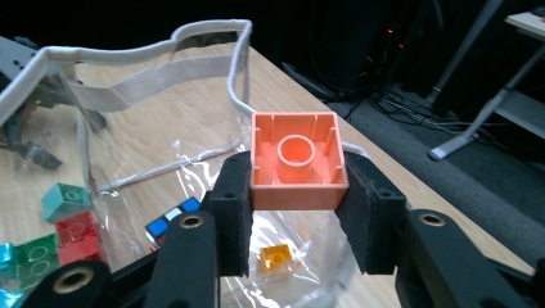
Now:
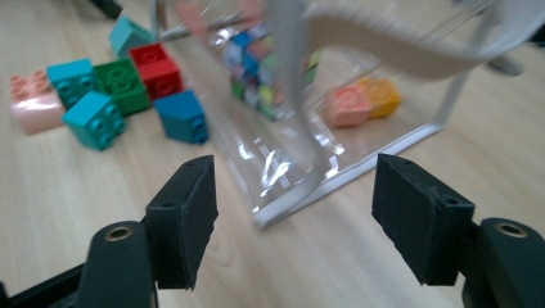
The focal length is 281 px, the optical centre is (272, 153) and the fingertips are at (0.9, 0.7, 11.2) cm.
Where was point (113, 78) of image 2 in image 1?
[34, 258]
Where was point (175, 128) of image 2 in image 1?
out of view
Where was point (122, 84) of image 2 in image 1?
[42, 264]
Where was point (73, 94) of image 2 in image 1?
out of view
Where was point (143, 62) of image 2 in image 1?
[67, 238]
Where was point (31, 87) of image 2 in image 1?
out of view
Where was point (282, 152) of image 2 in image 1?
out of view
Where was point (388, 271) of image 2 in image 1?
out of view
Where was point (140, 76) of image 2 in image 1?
[60, 257]
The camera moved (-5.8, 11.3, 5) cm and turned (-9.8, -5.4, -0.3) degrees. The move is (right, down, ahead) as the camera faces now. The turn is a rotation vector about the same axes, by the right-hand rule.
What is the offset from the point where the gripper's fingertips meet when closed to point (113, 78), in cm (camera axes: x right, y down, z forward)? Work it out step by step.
In image 1: (34, 258)
Lens distortion: small
With the camera's turn undone = (34, 258) rotated by (9.8, 5.4, 0.3) degrees = (85, 200)
Parallax in y = 200 − 78 = 122 px
Pixels from centre = 200 − 153 = 47 px
Depth = (focal length × move down − pixels from centre × move ahead) / parallax = (281 × 11.3 − 47 × 5) / 122 = (3175.3 − 235) / 122 = 2940.3 / 122 = 24.1 cm
Right of the camera = (x − centre x) × depth / focal length = (113 − 272) × 24.1 / 281 = -13.6 cm
Down from the camera = (y − centre y) × depth / focal length = (78 − 153) × 24.1 / 281 = -6.4 cm
Offset = (right, down, depth) − fingertips = (-13.6, -6.4, 24.1) − (0.9, 0.7, 11.2) = (-14.5, -7.1, 12.9) cm
Between the fingers? no
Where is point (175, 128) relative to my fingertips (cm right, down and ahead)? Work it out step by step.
In image 1: out of view, so can't triangulate
Depth ≈ 21.8 cm
Right of the camera = (x − centre x) × depth / focal length = (175 − 272) × 21.8 / 281 = -7.5 cm
Down from the camera = (y − centre y) × depth / focal length = (128 − 153) × 21.8 / 281 = -1.9 cm
Offset = (right, down, depth) − fingertips = (-7.5, -1.9, 21.8) − (0.9, 0.7, 11.2) = (-8.4, -2.6, 10.6) cm
Between the fingers? no
